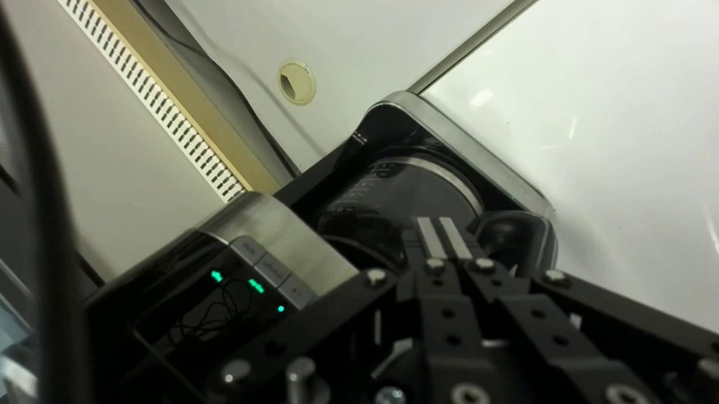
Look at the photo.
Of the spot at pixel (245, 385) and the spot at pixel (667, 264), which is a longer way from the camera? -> spot at pixel (667, 264)
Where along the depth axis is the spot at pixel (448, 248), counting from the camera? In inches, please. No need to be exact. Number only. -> 6
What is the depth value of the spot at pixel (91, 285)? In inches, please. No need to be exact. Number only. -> 19
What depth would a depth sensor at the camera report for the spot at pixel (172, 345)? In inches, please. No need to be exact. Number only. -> 7
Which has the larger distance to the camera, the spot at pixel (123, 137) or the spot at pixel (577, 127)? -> spot at pixel (123, 137)
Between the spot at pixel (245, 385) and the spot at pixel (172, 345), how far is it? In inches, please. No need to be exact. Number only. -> 5
